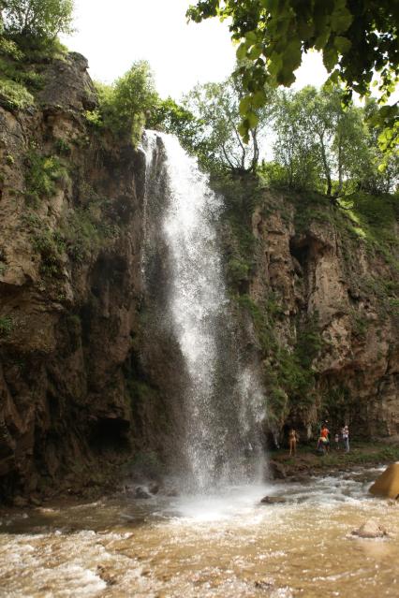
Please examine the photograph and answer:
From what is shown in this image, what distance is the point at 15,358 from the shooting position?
1187 centimetres

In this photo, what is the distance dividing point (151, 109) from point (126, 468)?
17.4 meters

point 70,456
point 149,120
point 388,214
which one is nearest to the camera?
point 70,456

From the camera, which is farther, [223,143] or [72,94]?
[223,143]

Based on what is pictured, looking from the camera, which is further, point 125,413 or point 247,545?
point 125,413

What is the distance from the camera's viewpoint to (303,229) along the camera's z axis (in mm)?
26328

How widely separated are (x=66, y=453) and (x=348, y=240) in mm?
21625

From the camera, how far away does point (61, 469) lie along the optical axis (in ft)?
46.8

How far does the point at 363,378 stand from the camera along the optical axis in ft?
81.1

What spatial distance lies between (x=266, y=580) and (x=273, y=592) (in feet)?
1.51

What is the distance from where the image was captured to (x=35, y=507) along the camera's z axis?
12125mm

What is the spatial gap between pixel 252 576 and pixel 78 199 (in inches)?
534

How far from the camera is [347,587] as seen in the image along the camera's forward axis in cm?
627

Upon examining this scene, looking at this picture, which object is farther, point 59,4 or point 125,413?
point 59,4

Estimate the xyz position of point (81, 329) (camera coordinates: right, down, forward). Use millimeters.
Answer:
(-4176, 1098, 15898)

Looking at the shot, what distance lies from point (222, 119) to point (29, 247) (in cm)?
2039

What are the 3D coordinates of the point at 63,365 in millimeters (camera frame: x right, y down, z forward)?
(-4502, 2197, 14781)

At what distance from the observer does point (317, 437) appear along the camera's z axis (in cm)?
2203

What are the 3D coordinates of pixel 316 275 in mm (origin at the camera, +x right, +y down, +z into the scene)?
(6698, -1345, 25703)

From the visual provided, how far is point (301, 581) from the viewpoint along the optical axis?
655 centimetres

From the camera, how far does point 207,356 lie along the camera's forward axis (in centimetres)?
1861

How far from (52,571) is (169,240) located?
50.1 feet

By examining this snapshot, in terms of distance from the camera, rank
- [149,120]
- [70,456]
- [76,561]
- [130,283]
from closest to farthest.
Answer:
[76,561] → [70,456] → [130,283] → [149,120]
